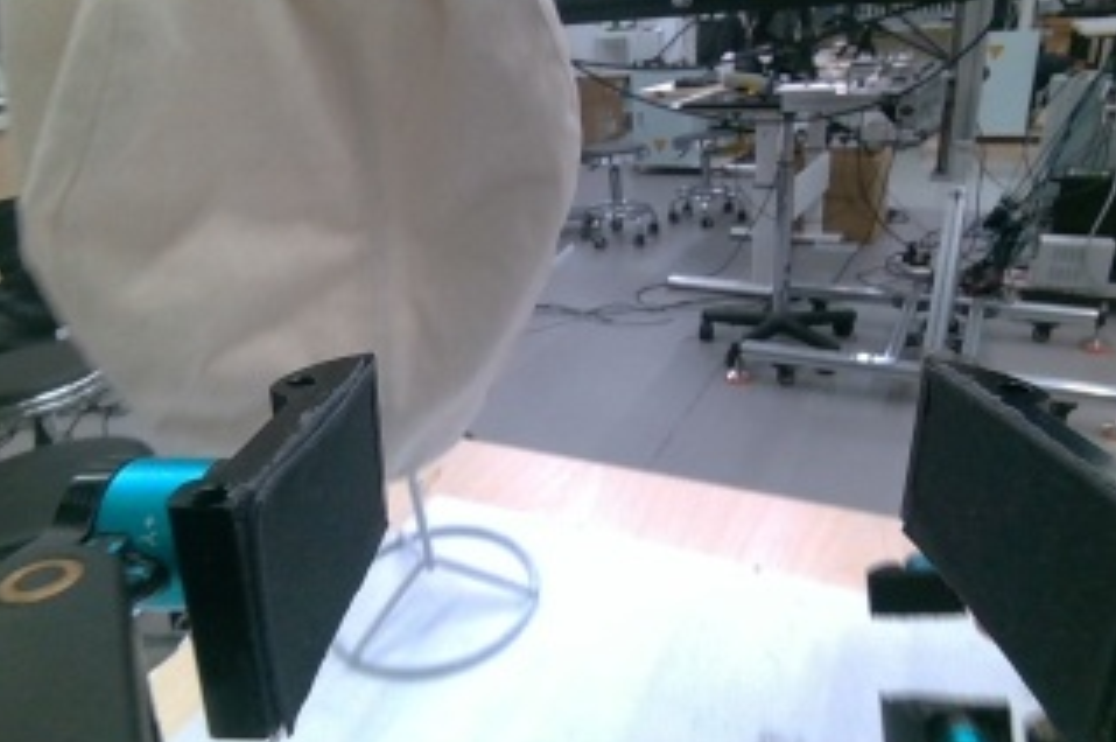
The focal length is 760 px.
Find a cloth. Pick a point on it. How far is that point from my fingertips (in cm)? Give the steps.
Where the fingertips would meet: pixel (635, 417), depth ~ 11.4 cm
Cloth: pixel (295, 110), depth ~ 25.6 cm
Ahead = object depth - fingertip depth = 25.6 - 11.4 = 14.2 cm
Right of the fingertips ~ -10.3 cm
Down from the fingertips ~ -9.4 cm
Total distance = sqrt(ahead**2 + right**2 + down**2) = sqrt(14.2**2 + (-10.3)**2 + (-9.4)**2) = 19.9 cm
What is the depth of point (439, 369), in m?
0.288
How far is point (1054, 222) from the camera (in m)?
2.570
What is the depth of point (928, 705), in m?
0.254
